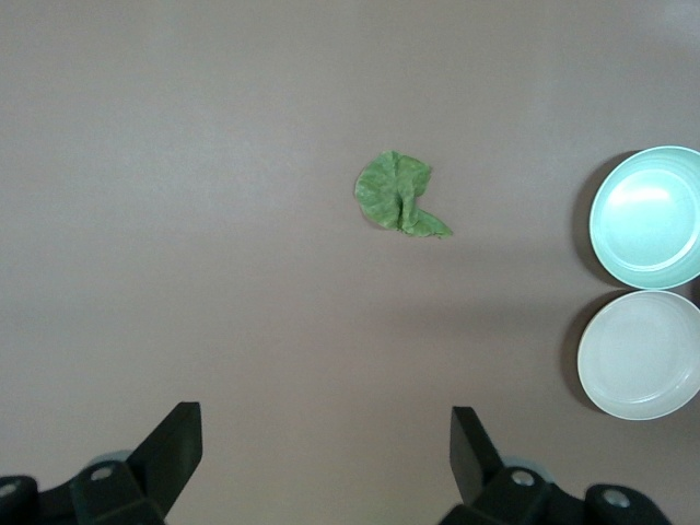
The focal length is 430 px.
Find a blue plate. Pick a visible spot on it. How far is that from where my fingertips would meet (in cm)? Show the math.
Where the fingertips would meet: at (326, 427), depth ≈ 16.4 cm
Blue plate: at (645, 212), depth ≈ 59.5 cm
Forward = object depth - fingertip depth = 59.5 - 16.4 = 43.1 cm
Right of the fingertips ≈ 42.4 cm
Down from the fingertips ≈ -13.9 cm
Distance = √(forward² + right² + down²) = √(43.1² + 42.4² + (-13.9)²) = 62.0 cm
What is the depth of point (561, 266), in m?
0.615
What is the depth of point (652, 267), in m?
0.602
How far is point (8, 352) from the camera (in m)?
0.628
